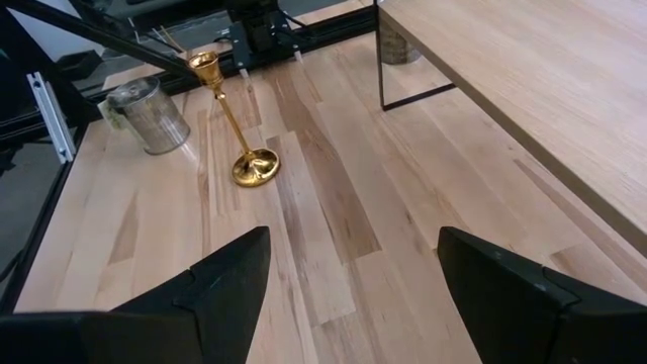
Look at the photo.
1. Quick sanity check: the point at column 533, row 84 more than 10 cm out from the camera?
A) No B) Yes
B
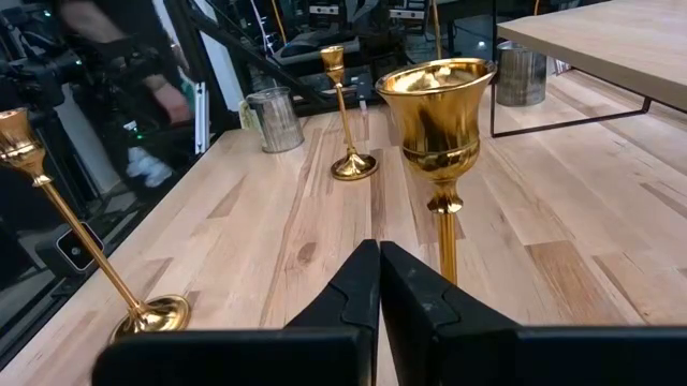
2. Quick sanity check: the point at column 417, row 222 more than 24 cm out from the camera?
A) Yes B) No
A
